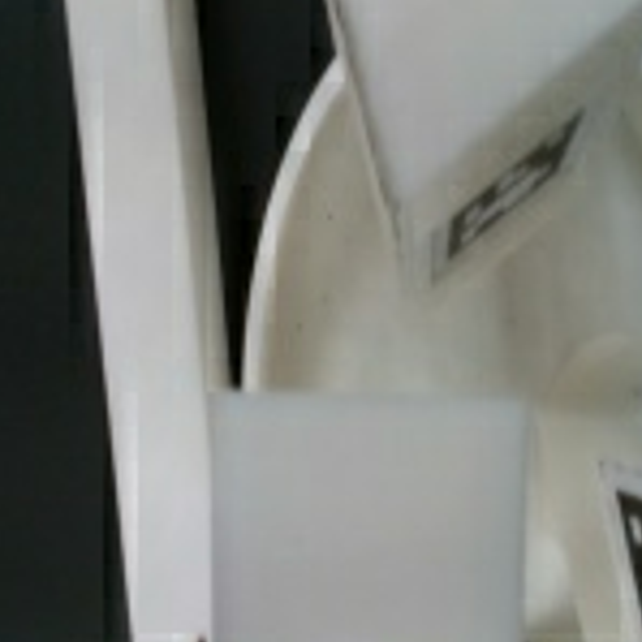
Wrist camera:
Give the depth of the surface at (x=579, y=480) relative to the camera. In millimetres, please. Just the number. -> 131
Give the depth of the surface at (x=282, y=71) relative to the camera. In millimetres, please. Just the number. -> 168
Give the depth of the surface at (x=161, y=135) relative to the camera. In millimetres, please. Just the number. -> 143
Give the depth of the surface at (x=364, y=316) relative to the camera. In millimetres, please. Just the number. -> 165
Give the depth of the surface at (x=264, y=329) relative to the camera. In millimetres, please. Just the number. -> 147
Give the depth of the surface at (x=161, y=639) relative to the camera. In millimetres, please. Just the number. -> 146
